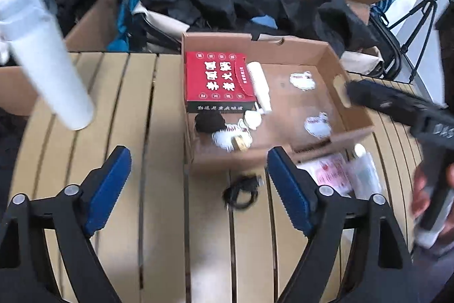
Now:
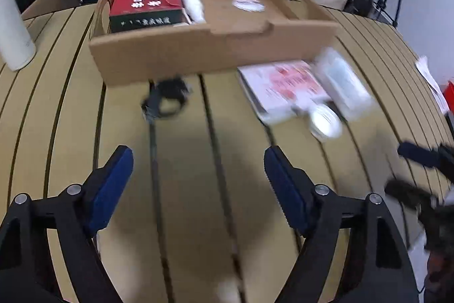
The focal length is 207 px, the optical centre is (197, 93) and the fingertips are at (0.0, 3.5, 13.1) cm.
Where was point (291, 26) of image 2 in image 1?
[343, 139]
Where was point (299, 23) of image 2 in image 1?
[349, 135]
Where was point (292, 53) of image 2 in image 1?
[334, 149]
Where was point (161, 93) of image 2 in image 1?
[240, 186]
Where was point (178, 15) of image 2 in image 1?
[251, 105]
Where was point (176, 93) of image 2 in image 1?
[251, 188]
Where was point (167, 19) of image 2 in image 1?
[241, 107]
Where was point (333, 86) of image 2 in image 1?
[356, 180]
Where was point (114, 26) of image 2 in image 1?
[190, 109]
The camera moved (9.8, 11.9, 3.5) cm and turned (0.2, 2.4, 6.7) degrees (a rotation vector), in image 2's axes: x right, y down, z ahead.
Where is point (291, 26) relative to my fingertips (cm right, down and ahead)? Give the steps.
Match in image 1: (343, 139)
Lens distortion: too large to triangulate
Depth by eye ≈ 20.9 cm
Right of the camera ≈ 10.7 cm
Down from the camera ≈ -7.6 cm
From the fingertips = (right, down, depth) − fingertips = (10.7, -7.6, 20.9) − (0.0, 3.5, 13.1) = (10.7, -11.1, 7.8) cm
Between the fingers? no
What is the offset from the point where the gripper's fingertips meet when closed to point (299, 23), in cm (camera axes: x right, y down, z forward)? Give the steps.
Match in image 1: (349, 135)
Lens distortion: too large to triangulate
Depth by eye ≈ 20.9 cm
Right of the camera ≈ 11.8 cm
Down from the camera ≈ -8.1 cm
From the fingertips = (right, down, depth) − fingertips = (11.8, -8.1, 20.9) − (0.0, 3.5, 13.1) = (11.8, -11.6, 7.8) cm
Between the fingers? no
